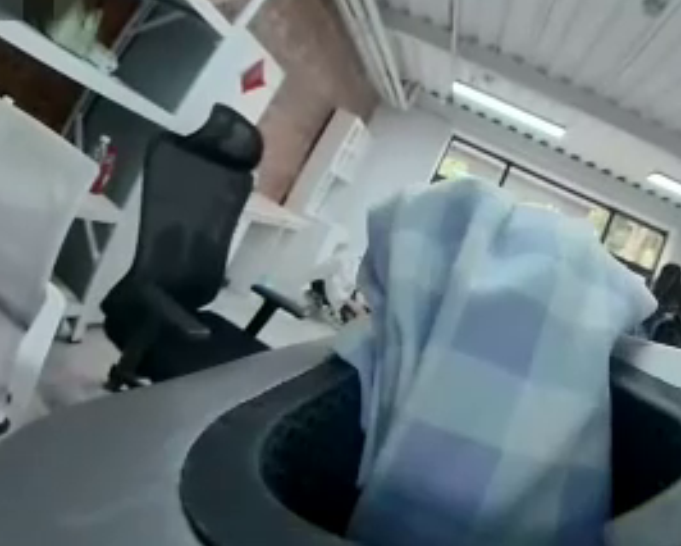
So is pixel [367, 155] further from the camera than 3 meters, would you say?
Yes.

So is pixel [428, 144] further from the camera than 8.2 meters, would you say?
No.

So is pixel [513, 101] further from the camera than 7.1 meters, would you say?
No.

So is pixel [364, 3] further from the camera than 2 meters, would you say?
Yes.

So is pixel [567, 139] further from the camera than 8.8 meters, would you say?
No.

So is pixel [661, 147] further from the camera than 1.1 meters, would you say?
Yes.

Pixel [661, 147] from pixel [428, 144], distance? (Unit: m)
3.17

